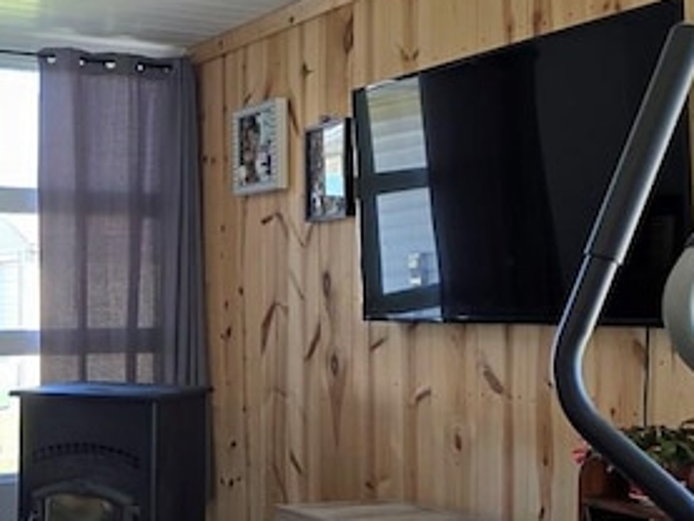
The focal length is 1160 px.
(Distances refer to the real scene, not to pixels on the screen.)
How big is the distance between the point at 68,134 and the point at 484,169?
7.74 ft

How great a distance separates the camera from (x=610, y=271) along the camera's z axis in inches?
44.7

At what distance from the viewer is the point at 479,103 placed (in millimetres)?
3732

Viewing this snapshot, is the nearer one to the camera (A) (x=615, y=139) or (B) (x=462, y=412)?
(A) (x=615, y=139)

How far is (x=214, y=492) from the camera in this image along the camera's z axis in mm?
5508

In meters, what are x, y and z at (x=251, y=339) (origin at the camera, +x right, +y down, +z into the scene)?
(-0.44, 0.36, 5.28)

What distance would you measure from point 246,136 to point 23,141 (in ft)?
3.57

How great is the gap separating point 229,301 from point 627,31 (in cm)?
269

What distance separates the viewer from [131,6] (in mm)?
4891

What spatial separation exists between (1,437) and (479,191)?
108 inches

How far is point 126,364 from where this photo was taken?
213 inches

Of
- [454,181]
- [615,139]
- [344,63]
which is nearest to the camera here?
[615,139]

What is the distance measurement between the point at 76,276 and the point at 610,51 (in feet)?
9.42

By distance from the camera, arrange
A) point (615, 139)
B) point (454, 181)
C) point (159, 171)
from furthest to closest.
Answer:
point (159, 171) → point (454, 181) → point (615, 139)

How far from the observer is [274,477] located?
506cm

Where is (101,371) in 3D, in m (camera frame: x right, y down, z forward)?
(-1.16, 0.53, 5.35)

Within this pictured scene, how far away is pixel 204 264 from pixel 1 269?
3.23 ft

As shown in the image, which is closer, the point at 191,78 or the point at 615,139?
the point at 615,139

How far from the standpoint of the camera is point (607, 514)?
3181mm

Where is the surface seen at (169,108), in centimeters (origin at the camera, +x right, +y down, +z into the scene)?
(-86, -73, 556)

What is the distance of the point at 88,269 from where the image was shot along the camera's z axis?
5.33 metres

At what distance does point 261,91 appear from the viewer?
5.19 meters
